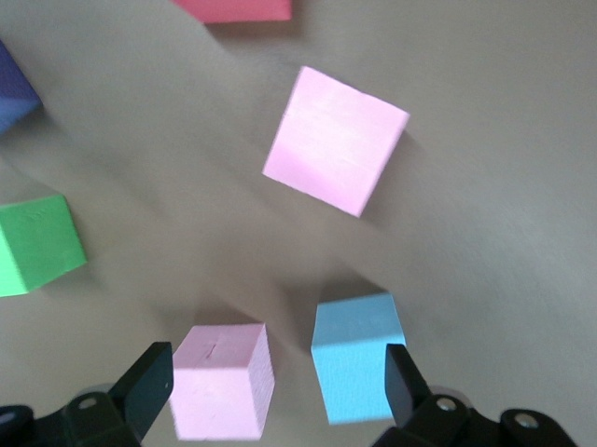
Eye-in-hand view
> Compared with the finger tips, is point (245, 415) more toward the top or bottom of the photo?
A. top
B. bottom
B.
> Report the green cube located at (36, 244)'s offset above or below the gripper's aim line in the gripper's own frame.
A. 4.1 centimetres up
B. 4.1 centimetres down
A.
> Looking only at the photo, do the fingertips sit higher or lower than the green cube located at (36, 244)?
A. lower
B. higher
A.
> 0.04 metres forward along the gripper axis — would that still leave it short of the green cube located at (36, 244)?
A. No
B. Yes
B.
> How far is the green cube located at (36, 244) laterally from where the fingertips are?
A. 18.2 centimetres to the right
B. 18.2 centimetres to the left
B.
